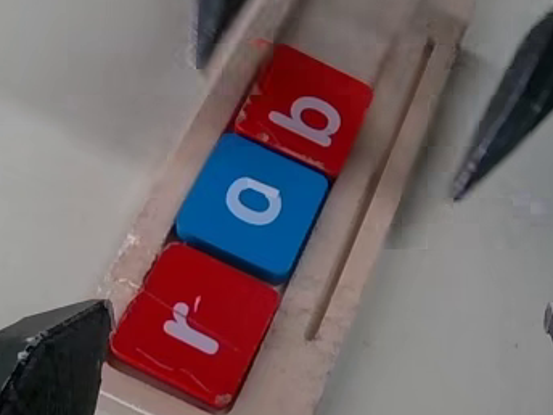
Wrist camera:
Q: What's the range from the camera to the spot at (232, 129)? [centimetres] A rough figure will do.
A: Somewhere near 18 centimetres.
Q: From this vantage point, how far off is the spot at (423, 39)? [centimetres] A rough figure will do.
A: The depth is 20 centimetres.
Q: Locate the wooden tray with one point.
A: (397, 131)
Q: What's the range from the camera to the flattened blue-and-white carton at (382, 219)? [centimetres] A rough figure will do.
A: There isn't a flattened blue-and-white carton in this view.
